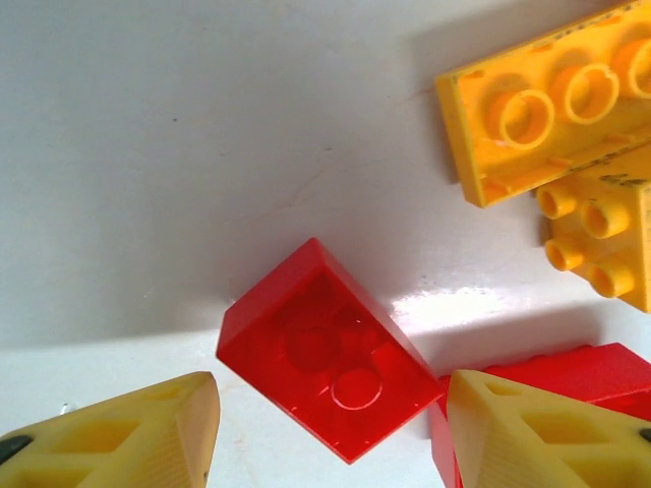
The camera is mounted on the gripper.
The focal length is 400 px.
To stop the yellow lego at x=534, y=112 from being pushed sideways into the red lego at x=310, y=341, which side of the yellow lego at x=534, y=112 should a stopper go on, left or right, as the camera sees it?
a) left
b) right
a
In a horizontally flipped copy of this photo, which side of the red lego at x=310, y=341 would the yellow lego at x=534, y=112 be on: left or right?
a) left
b) right
a
